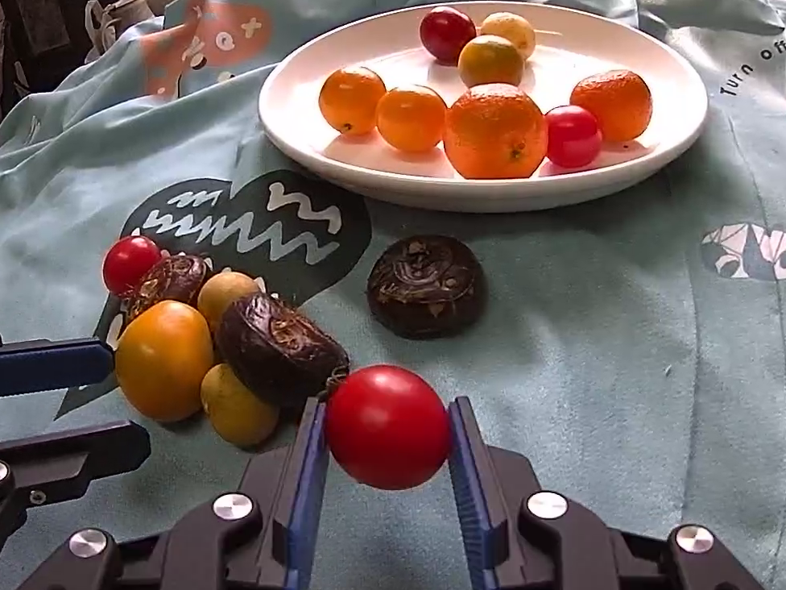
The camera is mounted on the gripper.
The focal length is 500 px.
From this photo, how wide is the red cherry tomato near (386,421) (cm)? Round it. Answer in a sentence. The red cherry tomato near (386,421) measures 3 centimetres across.
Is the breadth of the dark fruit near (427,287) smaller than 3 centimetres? no
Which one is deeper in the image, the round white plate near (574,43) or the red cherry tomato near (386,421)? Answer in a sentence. Ranking the red cherry tomato near (386,421) and the round white plate near (574,43) by depth, the farther comes out as the round white plate.
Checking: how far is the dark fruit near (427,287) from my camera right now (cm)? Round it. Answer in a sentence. Seen from the camera, the dark fruit near (427,287) lies at a depth of 17 centimetres.
